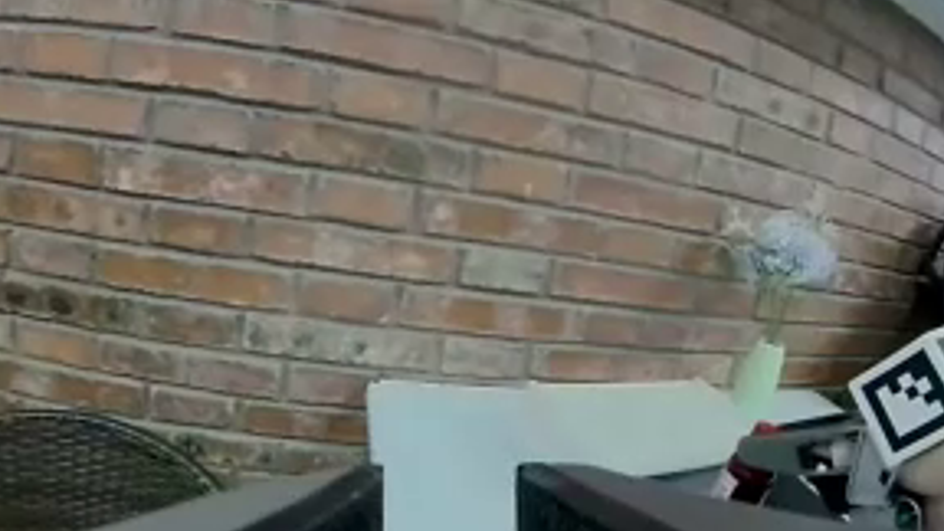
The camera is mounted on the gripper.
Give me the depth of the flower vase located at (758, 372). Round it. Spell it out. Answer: Sixty-two centimetres.
